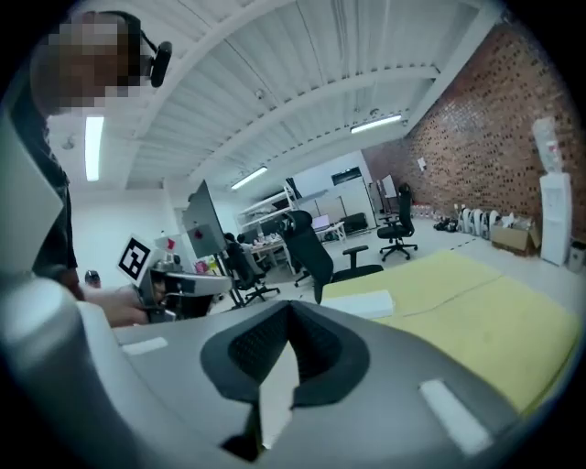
Q: Am I right that the point at x=309, y=218 is closer to the camera than the point at x=372, y=223, or not? Answer yes or no.
A: yes
Q: i need the depth for the point at x=417, y=212
Use metres.
A: Its depth is about 3.23 m.
Q: What's the z-distance of the point at x=211, y=251 from the camera? Use metres.
A: About 1.47 m from the camera.
